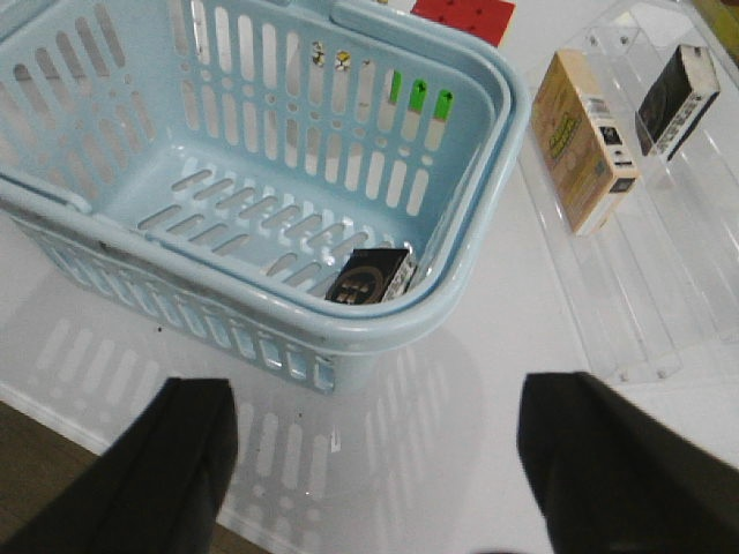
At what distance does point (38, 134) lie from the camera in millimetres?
381

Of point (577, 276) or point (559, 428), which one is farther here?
point (577, 276)

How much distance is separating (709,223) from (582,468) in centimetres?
51.7

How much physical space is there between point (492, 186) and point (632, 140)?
24.0cm

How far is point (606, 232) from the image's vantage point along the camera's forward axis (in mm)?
524

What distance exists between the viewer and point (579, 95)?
1.609 ft

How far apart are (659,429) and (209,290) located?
0.203m

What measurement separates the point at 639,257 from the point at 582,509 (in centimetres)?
48.2

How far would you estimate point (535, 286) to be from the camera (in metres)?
0.486

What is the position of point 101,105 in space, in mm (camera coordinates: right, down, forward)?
(-196, -117, 424)

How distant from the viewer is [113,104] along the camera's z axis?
0.436 m

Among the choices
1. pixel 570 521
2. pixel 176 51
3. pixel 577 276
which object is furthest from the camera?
pixel 577 276

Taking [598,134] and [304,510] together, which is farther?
[598,134]

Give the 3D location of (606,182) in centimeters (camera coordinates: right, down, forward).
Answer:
(19.1, -6.4, 45.5)

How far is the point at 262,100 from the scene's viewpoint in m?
0.448

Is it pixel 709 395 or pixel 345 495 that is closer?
pixel 345 495

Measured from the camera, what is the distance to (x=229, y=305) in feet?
0.844

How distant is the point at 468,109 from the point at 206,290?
213 millimetres

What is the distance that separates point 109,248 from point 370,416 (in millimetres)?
225

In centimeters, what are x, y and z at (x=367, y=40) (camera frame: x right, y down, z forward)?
(0.1, -14.5, 37.2)

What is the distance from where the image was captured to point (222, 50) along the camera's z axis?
0.433 meters

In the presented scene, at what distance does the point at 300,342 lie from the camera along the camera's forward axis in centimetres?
25.5

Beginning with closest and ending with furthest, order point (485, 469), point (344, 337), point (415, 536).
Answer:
point (344, 337), point (415, 536), point (485, 469)
